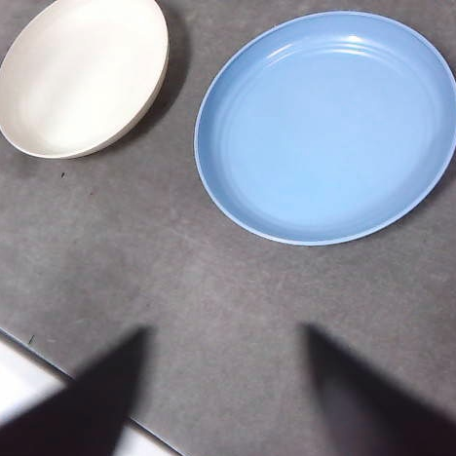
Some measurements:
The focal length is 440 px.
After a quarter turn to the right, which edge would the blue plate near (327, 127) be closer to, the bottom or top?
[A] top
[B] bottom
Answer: [B]
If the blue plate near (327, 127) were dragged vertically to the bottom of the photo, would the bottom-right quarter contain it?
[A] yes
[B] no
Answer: [A]
